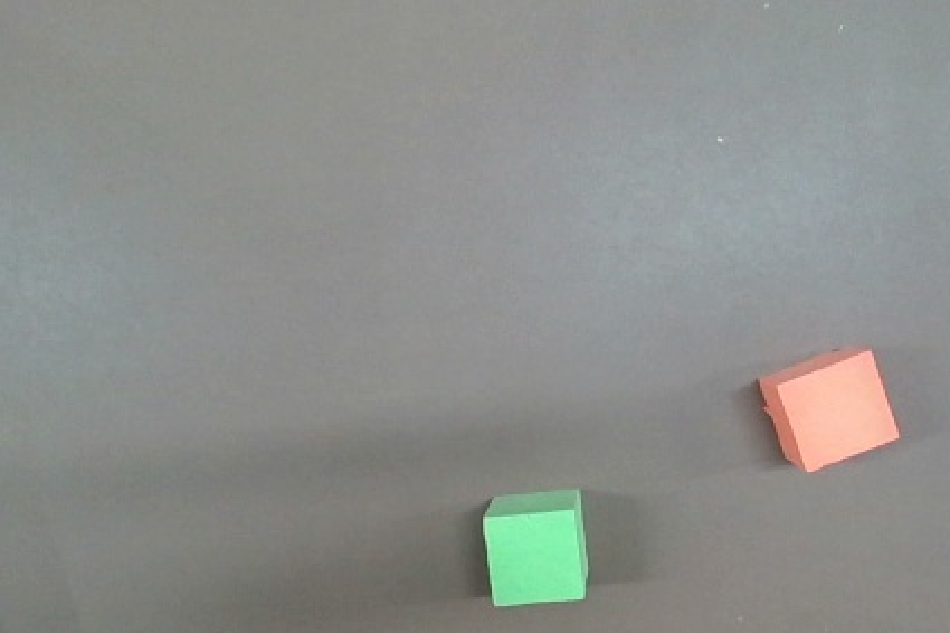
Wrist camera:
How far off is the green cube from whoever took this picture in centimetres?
~54.9 cm
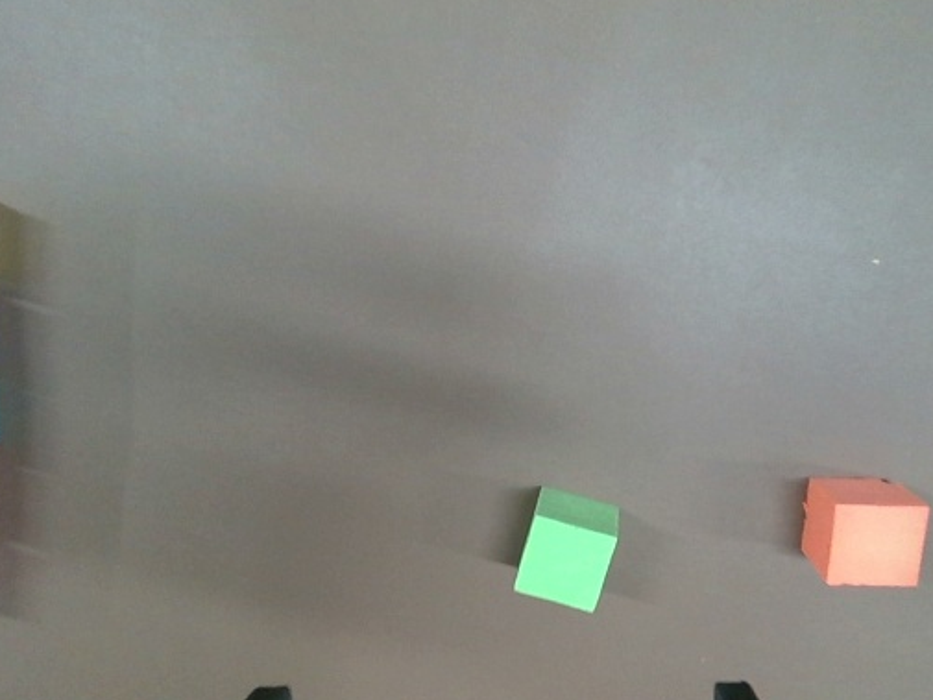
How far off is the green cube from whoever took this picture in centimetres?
~48.9 cm
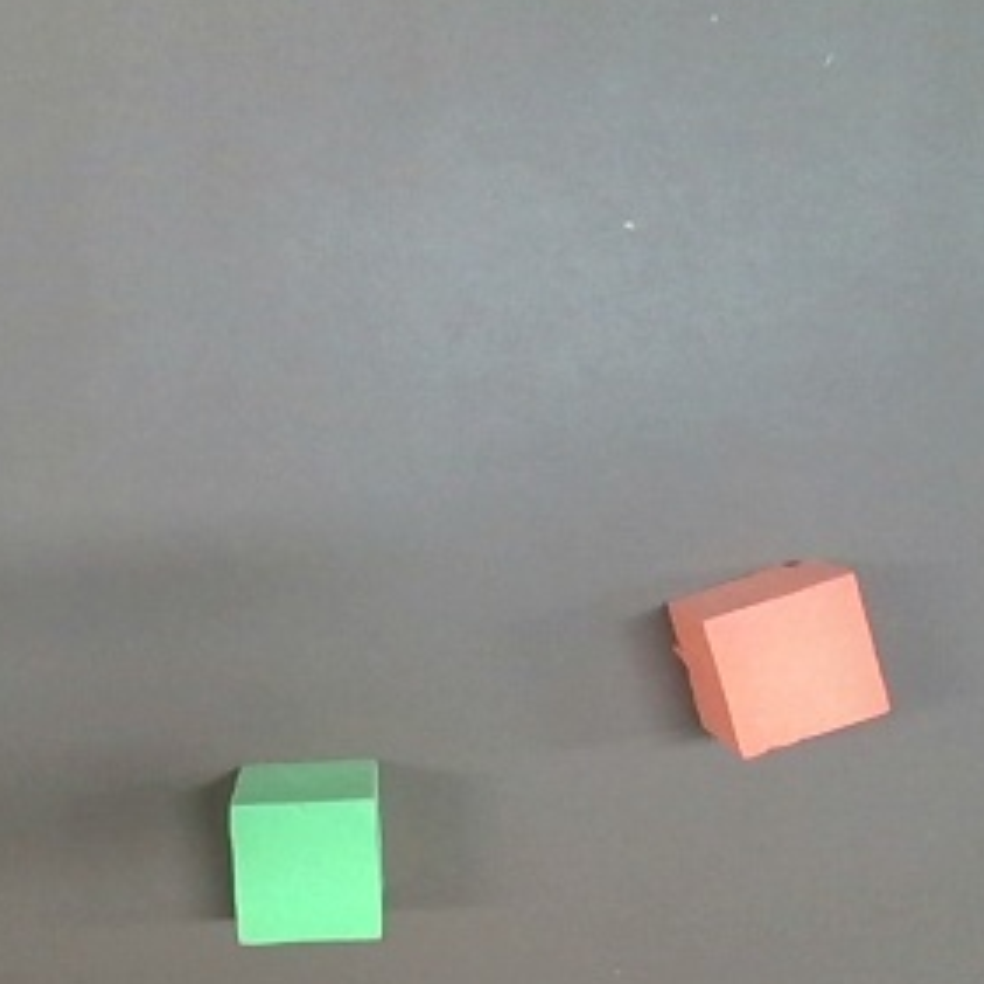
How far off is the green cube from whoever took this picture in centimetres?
~54.4 cm
